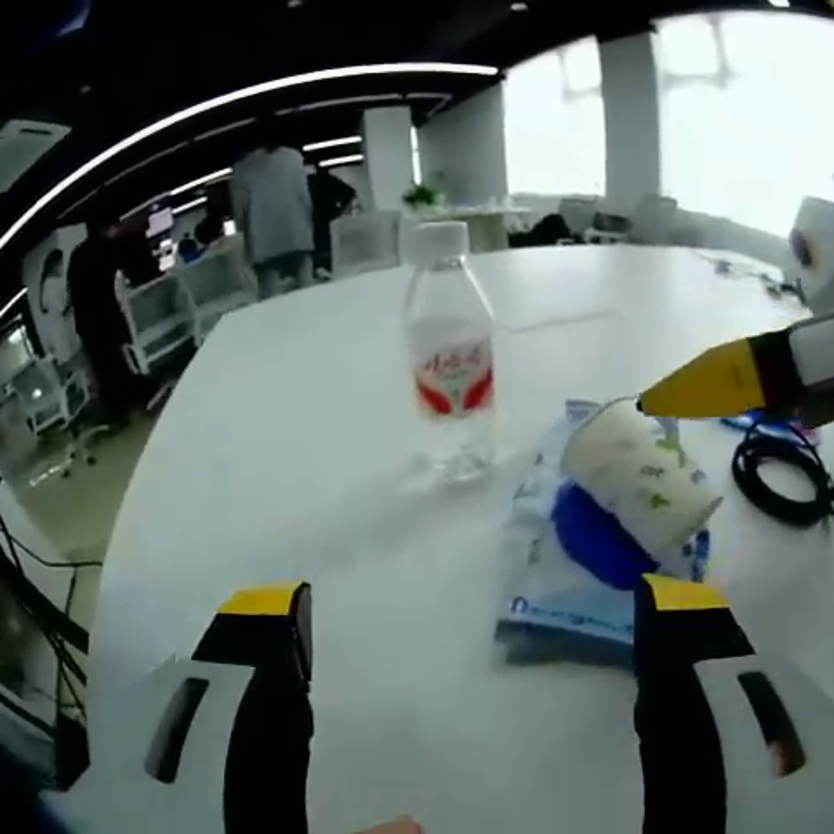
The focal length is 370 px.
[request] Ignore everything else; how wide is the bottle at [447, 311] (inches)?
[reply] About 1.9 inches.
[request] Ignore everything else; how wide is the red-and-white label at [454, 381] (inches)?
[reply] About 1.9 inches.
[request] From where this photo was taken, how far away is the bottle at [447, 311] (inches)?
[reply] 7.8 inches or so.
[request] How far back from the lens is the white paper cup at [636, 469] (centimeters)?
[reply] Close to 17.4 centimeters.
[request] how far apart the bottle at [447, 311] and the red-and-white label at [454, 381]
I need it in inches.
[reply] Straight line: 1.6 inches.
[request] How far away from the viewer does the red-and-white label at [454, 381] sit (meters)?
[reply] The camera is 0.216 meters from the red-and-white label at [454, 381].
